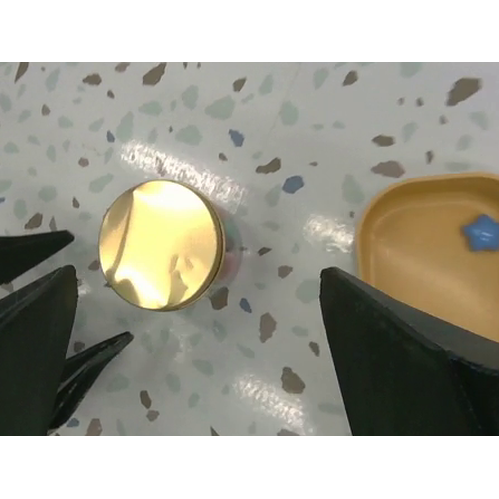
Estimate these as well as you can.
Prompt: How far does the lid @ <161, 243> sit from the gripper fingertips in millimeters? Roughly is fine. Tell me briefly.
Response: The gap is 124 millimetres.

